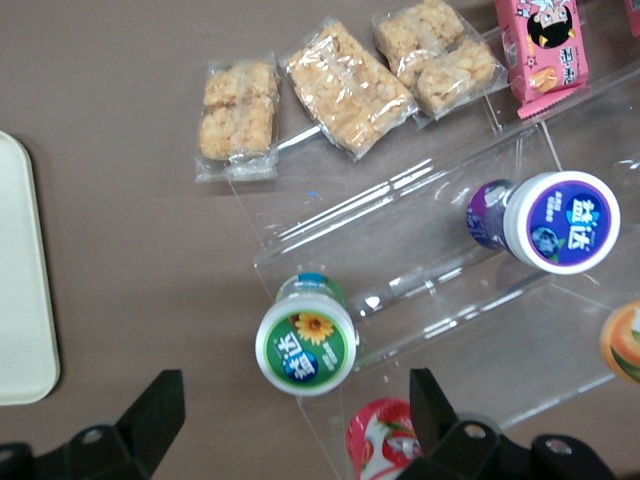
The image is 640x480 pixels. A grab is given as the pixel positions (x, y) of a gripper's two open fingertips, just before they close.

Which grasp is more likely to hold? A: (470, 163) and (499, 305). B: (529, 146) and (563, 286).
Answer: B

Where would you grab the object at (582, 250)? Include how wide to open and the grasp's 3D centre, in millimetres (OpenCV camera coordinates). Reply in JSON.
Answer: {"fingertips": [[529, 284], [547, 156]], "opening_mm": 77, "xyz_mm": [127, -12, 228]}

